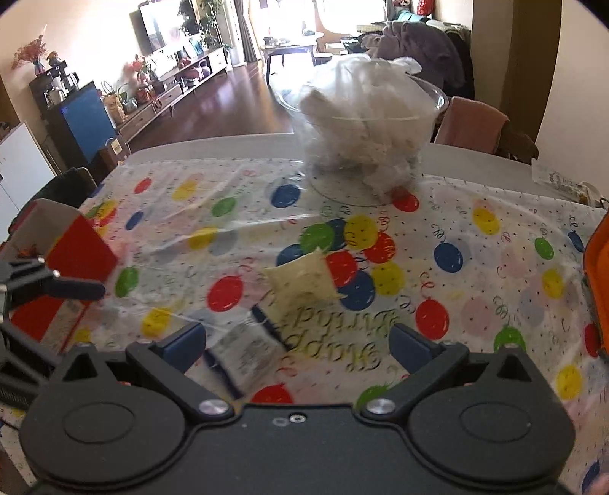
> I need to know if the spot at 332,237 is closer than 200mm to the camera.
No.
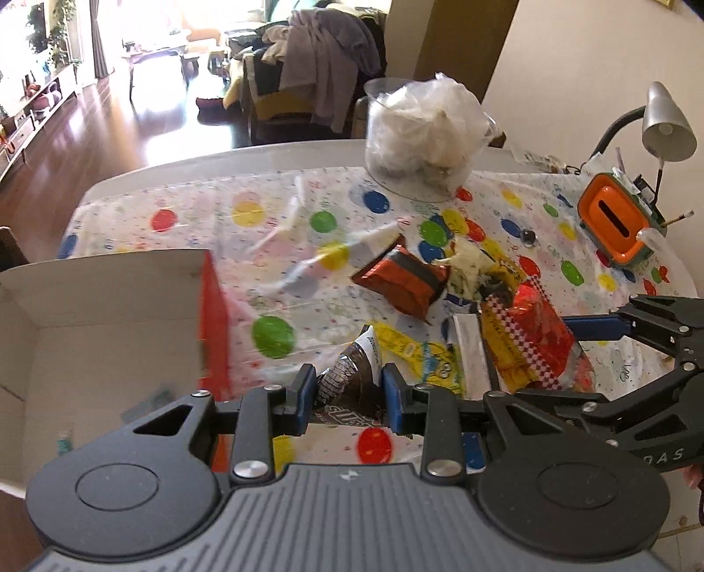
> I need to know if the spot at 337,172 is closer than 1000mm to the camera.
Yes.
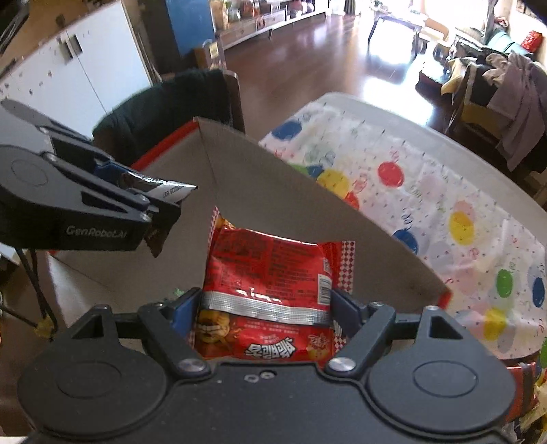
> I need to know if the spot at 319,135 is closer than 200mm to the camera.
No.
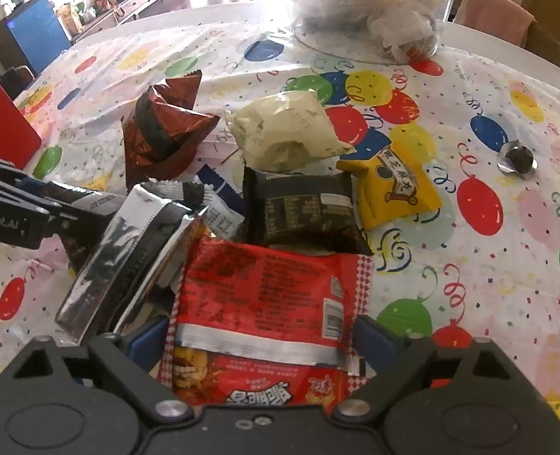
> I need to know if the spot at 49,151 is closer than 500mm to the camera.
Yes.
